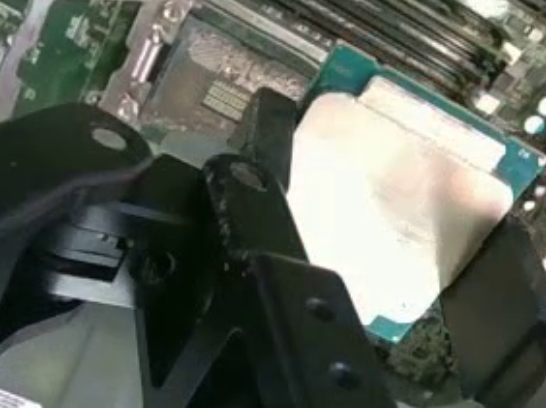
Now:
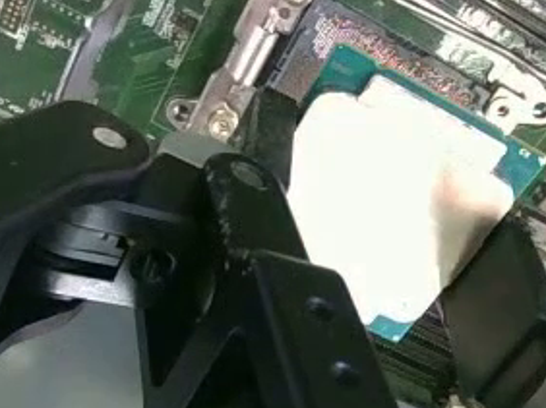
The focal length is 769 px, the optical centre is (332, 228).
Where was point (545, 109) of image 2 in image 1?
hidden
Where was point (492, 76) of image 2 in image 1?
hidden
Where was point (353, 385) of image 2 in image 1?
on the gripper
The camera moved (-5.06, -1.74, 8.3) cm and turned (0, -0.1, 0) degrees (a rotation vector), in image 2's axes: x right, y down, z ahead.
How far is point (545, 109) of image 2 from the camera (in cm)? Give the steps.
Match in image 1: hidden, so can't triangulate
Depth ≈ 23.4 cm
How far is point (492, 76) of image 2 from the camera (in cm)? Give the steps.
Match in image 1: hidden, so can't triangulate
Depth ≈ 22.7 cm
